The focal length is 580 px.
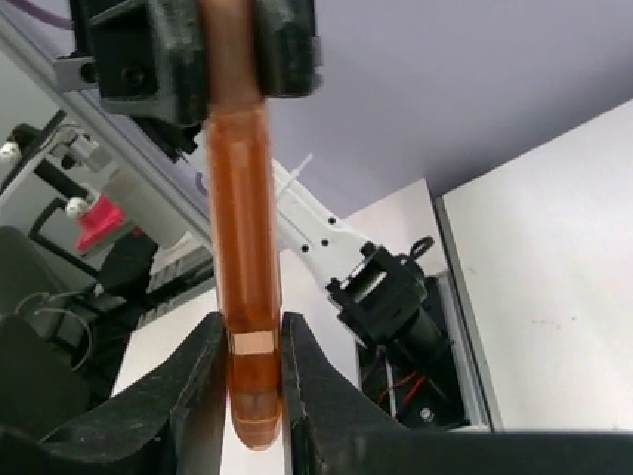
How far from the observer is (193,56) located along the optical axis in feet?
0.303

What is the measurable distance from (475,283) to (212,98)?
59.1 cm

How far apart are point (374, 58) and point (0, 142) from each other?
6.990ft

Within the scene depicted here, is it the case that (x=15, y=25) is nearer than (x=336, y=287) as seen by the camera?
No

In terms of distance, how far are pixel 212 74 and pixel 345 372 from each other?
1.988 feet

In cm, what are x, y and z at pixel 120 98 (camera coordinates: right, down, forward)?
(-5.2, -3.7, 15.1)

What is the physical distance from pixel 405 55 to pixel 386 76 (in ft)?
0.111

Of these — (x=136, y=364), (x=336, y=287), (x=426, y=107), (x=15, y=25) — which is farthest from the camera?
(x=136, y=364)

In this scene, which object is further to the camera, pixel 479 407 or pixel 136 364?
pixel 136 364

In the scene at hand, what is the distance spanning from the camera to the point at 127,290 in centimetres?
181.5

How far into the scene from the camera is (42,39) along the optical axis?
26.98 inches

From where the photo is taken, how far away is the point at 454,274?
683mm

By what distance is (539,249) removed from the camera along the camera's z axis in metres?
0.635

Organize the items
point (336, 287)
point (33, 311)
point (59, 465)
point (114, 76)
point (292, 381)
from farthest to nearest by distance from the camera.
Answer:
point (33, 311) > point (336, 287) > point (114, 76) > point (292, 381) > point (59, 465)

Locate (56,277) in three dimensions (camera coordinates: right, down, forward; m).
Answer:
(-1.240, 0.190, 2.687)

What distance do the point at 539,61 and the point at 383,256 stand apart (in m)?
0.368

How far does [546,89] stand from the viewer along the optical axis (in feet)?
2.456

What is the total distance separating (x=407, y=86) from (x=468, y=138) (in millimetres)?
114

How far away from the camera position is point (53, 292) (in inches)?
103.72

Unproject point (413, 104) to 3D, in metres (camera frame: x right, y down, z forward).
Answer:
(0.124, -0.172, 0.763)

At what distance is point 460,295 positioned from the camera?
65.5cm

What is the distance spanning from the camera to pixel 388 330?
21.09 inches

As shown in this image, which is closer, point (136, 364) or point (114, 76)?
point (114, 76)
